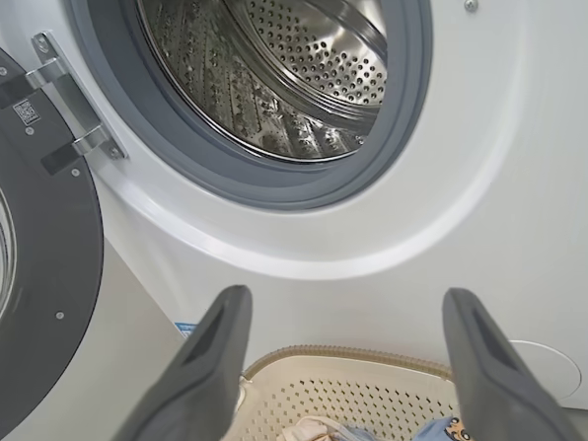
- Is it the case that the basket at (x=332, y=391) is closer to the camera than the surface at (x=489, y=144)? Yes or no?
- No
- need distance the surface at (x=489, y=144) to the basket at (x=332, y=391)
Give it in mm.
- 354 millimeters
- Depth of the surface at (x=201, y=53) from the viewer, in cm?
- 75.5 centimeters
